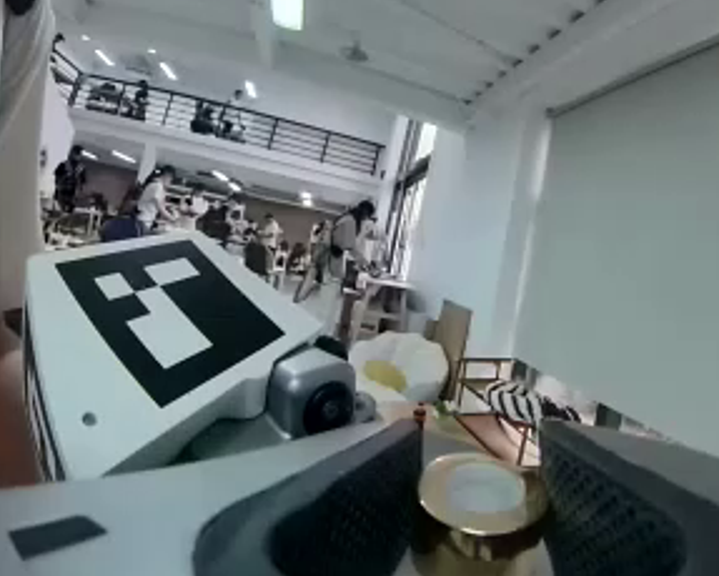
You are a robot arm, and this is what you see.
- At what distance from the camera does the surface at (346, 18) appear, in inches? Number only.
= 103.0
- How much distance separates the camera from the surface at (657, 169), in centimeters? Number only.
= 145.3
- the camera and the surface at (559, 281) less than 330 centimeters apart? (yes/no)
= yes
